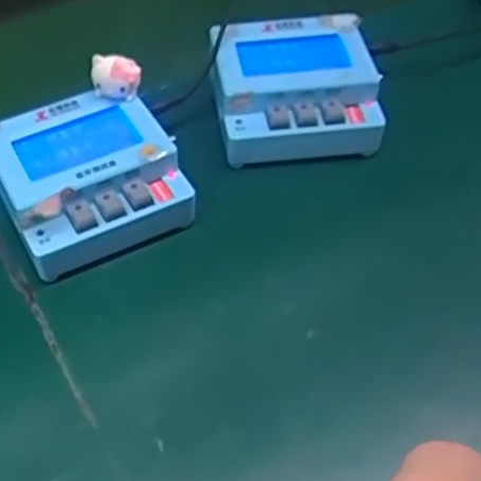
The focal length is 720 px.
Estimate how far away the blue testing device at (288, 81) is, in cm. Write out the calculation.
Endpoints: (212, 79), (382, 79)
Actual span ≈ 11.4 cm
Apparent span = 382 - 212 = 170 px
Distance from the camera = focal length × actual span / apparent span = 720 × 11.4 / 170 = 48.3 cm
